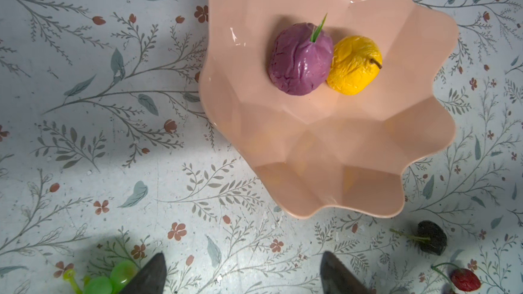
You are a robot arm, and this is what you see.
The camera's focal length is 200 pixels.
Going to the dark cherry near <432, 238> after the purple round fruit near <299, 59>, would the gripper head left or right?
Right

If an object sitting exactly at the photo's centre swapped places with the dark cherry near <432, 238>, which way would the dark cherry near <432, 238> move, left or right?
Left

Suppose the planner flips the frame vertically. Which side, left or right, holds the yellow fruit near <354, 65>?
Right

In the camera view, is neither 'the gripper is left of the purple round fruit near <299, 59>' nor 'the purple round fruit near <299, 59> is right of the gripper' false?
Yes

